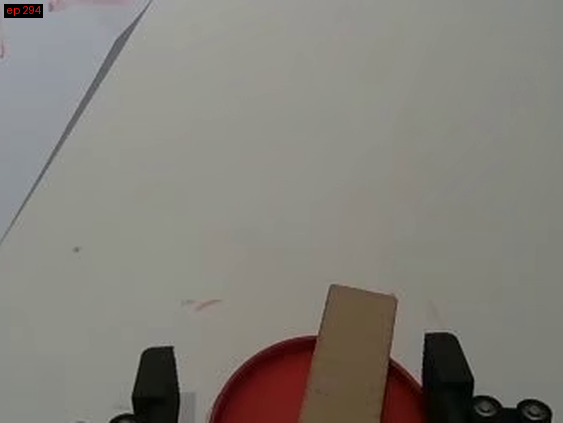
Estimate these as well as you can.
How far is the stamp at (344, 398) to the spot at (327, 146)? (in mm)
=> 134
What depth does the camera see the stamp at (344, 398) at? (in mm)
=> 155
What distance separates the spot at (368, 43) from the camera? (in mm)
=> 311
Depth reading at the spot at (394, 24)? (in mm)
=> 323
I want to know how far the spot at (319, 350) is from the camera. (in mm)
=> 163
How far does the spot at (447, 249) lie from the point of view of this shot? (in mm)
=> 242
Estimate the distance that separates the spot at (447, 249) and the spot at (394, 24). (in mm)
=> 131
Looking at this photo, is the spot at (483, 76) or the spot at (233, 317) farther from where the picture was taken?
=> spot at (483, 76)
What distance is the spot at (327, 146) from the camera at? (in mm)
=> 270
